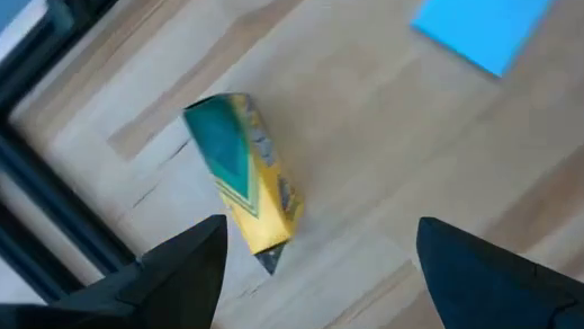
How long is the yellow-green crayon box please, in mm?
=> 98 millimeters.
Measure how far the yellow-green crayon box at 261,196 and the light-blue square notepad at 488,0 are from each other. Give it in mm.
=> 219 millimeters.
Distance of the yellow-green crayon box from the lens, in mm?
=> 224 millimeters.
